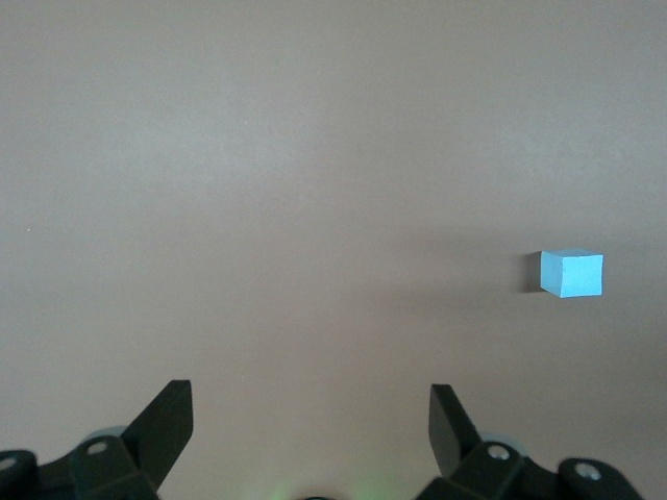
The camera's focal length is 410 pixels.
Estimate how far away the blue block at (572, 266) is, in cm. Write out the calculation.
Actual size ≈ 7.1 cm
Opposite edges: (572, 249), (572, 296)
Size in pixels = 296 - 249 = 47 px
Distance = focal length · actual size / size in pixels = 410 · 7.1 / 47 = 61.9 cm
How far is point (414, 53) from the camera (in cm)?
59.0
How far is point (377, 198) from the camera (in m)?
0.623
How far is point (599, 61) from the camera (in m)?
0.588
